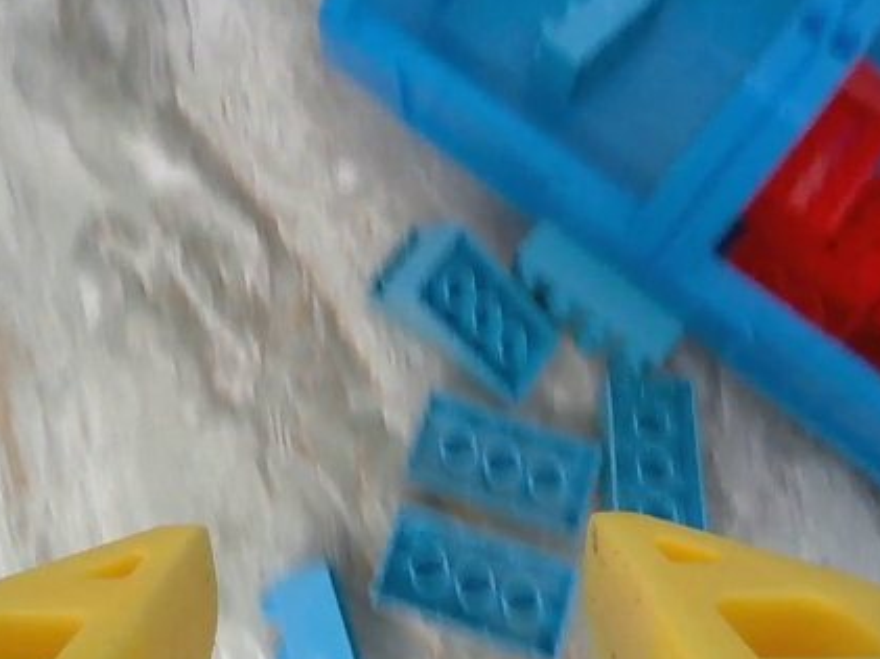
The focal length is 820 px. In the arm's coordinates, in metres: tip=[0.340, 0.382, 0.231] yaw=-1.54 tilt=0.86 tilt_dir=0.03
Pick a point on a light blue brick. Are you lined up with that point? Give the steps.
Light blue brick: pixel (523, 471)
Going straight down, the gripper lands at: (398, 590)
Gap right in the picture ≈ 0.044 m
Gap up in the picture ≈ 0.037 m
Picture right, in the arm's axes = (cos(yaw), sin(yaw)) = (cos(-1.54), sin(-1.54)) = (0.031, -1.000)
Picture up, in the arm's axes = (-sin(yaw), cos(yaw)) = (1.000, 0.031)
Move = gap right × picture right + gap up × picture up = 0.044 × (0.031, -1.000) + 0.037 × (1.000, 0.031) = (0.038, -0.043) m
Goal = tip + move = (0.340, 0.382) + (0.038, -0.043) = (0.378, 0.339) m
Distance to move = √(0.038² + (-0.043)²) = 0.057 m
Lined up (within 0.02 m)? 0.057 ≥ 0.02, so no
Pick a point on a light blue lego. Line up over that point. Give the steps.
Light blue lego: pixel (477, 582)
Going straight down, the gripper lands at: (398, 590)
Gap right in the picture ≈ 0.027 m
Gap up in the picture ≈ 0.001 m
Picture right, in the arm's axes = (cos(yaw), sin(yaw)) = (cos(-1.54), sin(-1.54)) = (0.031, -1.000)
Picture up, in the arm's axes = (-sin(yaw), cos(yaw)) = (1.000, 0.031)
Move = gap right × picture right + gap up × picture up = 0.027 × (0.031, -1.000) + 0.001 × (1.000, 0.031) = (0.002, -0.027) m
Goal = tip + move = (0.340, 0.382) + (0.002, -0.027) = (0.342, 0.355) m
Distance to move = √(0.002² + (-0.027)²) = 0.027 m
Lined up before the move (within 0.02 m)? 0.027 ≥ 0.02, so no
